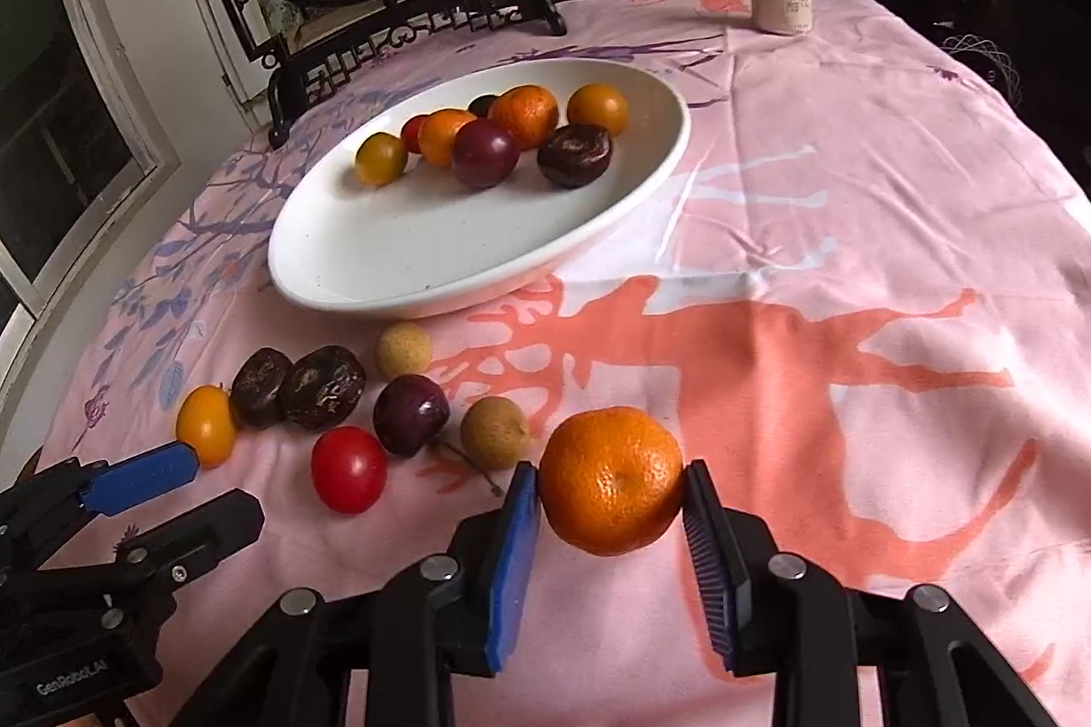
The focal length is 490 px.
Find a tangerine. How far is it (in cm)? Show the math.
Pixel: (610, 472)
Edge pixels: (610, 408), (610, 555)
Apparent span = 555 − 408 = 147 px
True span ≈ 3.7 cm
Distance = focal length × true span ÷ apparent span = 490 × 3.7 ÷ 147 = 12.3 cm
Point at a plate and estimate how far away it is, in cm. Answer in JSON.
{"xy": [415, 246], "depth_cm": 24.6}
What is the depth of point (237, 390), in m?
0.186
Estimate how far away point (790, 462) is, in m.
0.149
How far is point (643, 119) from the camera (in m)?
0.264
